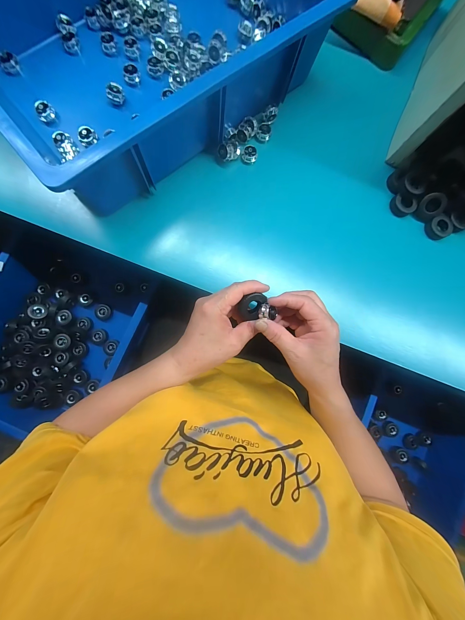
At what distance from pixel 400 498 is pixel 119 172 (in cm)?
54.6

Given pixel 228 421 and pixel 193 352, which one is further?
pixel 193 352

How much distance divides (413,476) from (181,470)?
2.523 ft

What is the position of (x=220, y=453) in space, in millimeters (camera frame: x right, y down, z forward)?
(-11, 126, 202)

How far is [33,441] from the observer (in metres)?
0.246

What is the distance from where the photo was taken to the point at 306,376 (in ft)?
0.855

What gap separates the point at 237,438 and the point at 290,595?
10.0 cm

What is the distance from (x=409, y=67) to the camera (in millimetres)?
437

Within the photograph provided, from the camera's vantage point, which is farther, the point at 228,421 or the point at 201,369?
the point at 201,369

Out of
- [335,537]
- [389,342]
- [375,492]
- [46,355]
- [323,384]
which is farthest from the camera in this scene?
[389,342]

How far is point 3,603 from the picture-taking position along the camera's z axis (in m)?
0.120

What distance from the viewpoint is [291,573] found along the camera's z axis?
0.477 feet

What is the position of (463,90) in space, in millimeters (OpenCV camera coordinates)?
(282, -268, 280)

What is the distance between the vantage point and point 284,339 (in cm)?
26.3

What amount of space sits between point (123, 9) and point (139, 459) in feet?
2.019

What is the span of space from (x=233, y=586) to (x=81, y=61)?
0.638 metres

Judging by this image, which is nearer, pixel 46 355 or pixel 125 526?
pixel 125 526

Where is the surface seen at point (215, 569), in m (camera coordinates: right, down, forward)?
(-0.010, 0.156, 0.137)

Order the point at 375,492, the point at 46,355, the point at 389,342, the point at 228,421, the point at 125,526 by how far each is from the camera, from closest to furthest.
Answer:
the point at 125,526, the point at 228,421, the point at 375,492, the point at 46,355, the point at 389,342

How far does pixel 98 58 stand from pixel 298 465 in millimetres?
622

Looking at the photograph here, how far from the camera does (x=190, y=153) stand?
0.347 metres

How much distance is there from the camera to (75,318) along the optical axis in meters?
0.543

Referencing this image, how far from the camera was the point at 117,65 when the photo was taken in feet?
1.187
